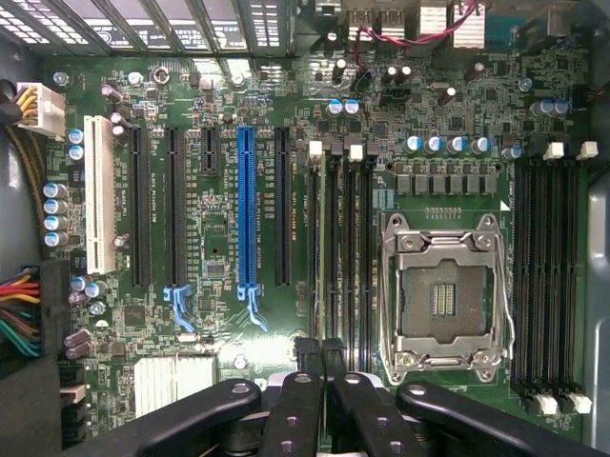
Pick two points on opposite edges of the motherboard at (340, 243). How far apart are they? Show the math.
Real span ≈ 31.4 cm
Edge pixels: (47, 243), (583, 243)
Apparent span = 583 - 47 = 536 px
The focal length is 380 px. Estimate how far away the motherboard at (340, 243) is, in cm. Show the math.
Depth = focal length * real span / apparent span = 380 * 31.4 / 536 = 22.3 cm
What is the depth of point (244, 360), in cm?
22.2
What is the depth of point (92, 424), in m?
0.220
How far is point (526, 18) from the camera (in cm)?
20.8
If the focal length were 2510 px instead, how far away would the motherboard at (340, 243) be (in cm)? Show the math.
Depth = focal length * real span / apparent span = 2510 * 31.4 / 536 = 147.0 cm
